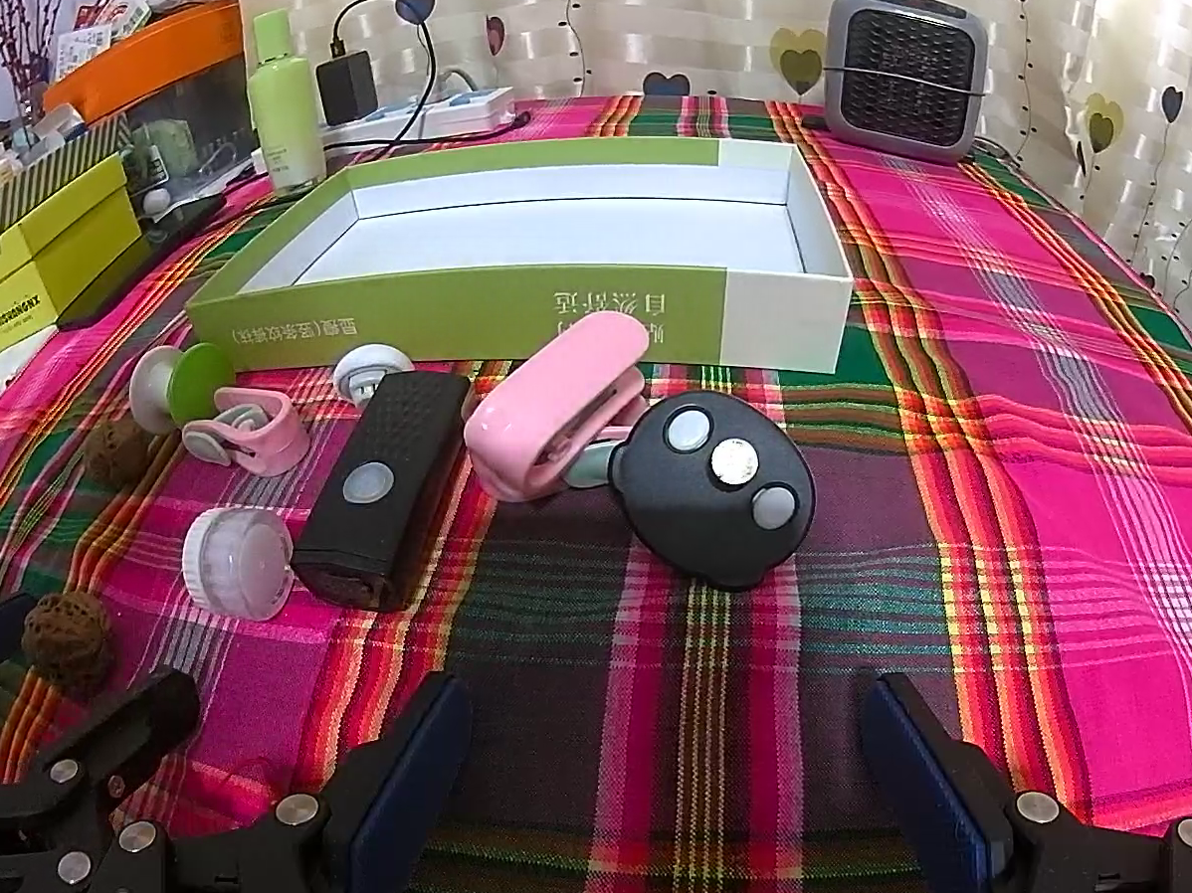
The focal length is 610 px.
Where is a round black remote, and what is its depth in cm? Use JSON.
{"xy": [715, 485], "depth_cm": 13.7}
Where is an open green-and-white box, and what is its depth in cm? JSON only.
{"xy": [467, 316], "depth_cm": 18.0}
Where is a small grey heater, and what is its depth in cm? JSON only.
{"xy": [904, 88], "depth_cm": 33.1}
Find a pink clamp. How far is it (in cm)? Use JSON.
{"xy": [556, 426], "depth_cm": 12.4}
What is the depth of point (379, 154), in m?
0.384
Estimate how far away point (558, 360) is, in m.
0.131
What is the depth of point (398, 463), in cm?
13.6
